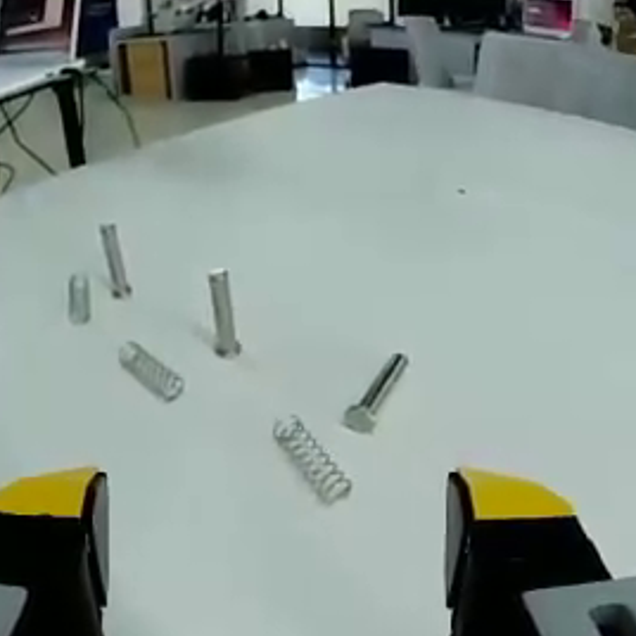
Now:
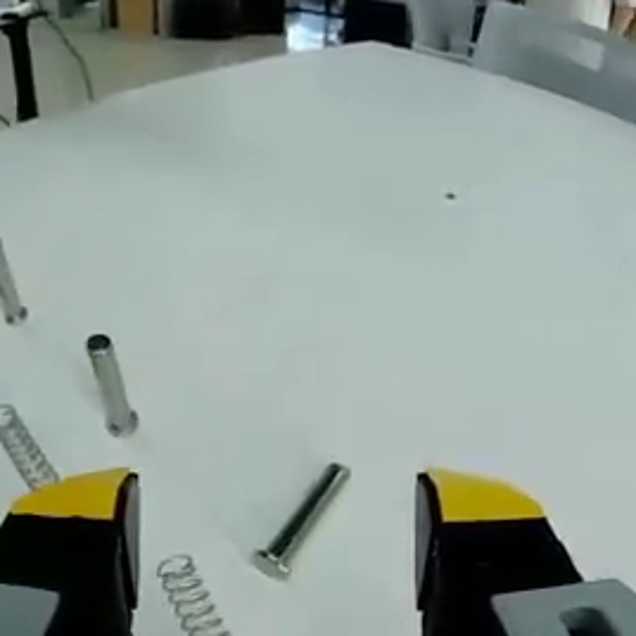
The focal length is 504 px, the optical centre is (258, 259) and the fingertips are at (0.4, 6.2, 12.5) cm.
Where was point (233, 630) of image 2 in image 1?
[337, 463]
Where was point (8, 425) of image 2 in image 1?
[134, 359]
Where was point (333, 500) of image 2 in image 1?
[401, 375]
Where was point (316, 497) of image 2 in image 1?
[387, 374]
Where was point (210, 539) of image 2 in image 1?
[310, 410]
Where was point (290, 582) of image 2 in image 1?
[376, 433]
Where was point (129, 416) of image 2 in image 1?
[234, 344]
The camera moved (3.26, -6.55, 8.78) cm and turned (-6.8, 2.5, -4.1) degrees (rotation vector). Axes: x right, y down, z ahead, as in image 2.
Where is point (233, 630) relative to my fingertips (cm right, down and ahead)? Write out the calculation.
Match in image 1: (337, 463)
Lens distortion: too large to triangulate
Estimated depth ≈ 15.6 cm
Right of the camera ≈ -1.0 cm
Down from the camera ≈ 14.4 cm
Offset = (right, down, depth) − fingertips = (-1.0, 14.4, 15.6) − (0.4, 6.2, 12.5) = (-1.4, 8.2, 3.1) cm
Is that point where the fingertips would close? no
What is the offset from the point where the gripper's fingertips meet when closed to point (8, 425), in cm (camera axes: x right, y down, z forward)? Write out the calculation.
Match in image 1: (134, 359)
Lens distortion: too large to triangulate
Estimated depth ≈ 23.3 cm
Right of the camera ≈ -13.3 cm
Down from the camera ≈ 8.8 cm
Offset = (right, down, depth) − fingertips = (-13.3, 8.8, 23.3) − (0.4, 6.2, 12.5) = (-13.7, 2.6, 10.8) cm
Is that point where the fingertips would close? no
